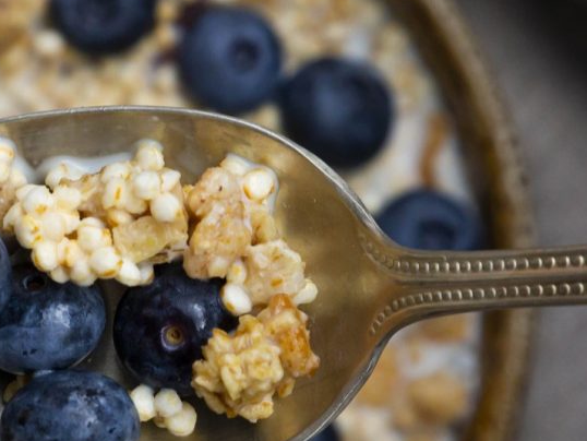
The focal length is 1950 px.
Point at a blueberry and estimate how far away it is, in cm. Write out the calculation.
Pixel: (69, 424)
Opposite edges: (0, 431), (138, 417)
Size in the image = sqrt((138 - 0)^2 + (431 - 417)^2) = 139 px
Real size: about 1.5 cm
Distance = focal length * real size / size in the image = 1950 * 1.5 / 139 = 21.0 cm
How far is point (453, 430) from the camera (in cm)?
28.8
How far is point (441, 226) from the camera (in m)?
0.276
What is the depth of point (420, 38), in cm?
28.6
